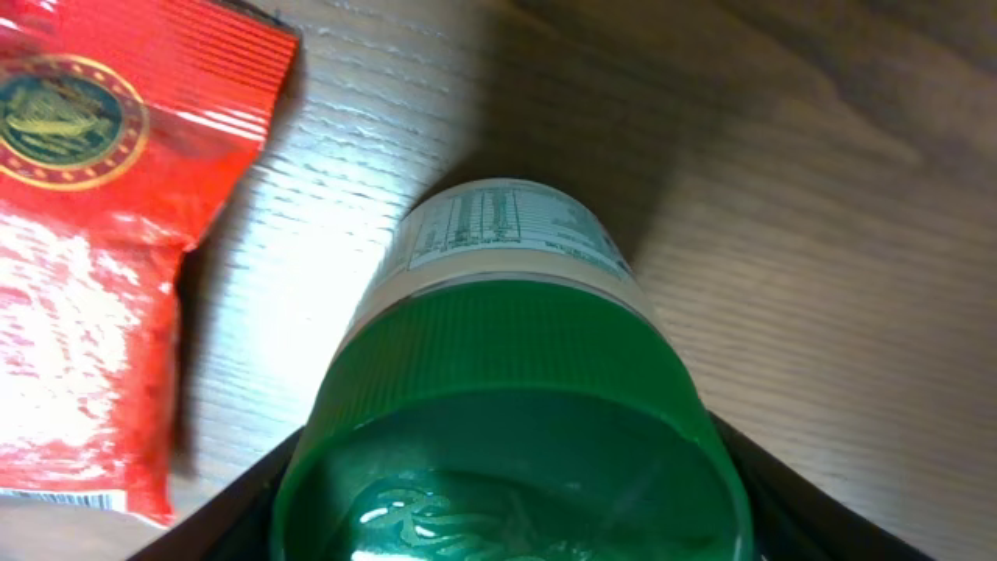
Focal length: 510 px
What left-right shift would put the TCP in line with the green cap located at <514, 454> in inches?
It comes to 0.1 inches right.
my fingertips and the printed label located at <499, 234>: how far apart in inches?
Looks like 1.7 inches.
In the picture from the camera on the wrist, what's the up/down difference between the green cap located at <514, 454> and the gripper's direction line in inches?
About 1.2 inches up.
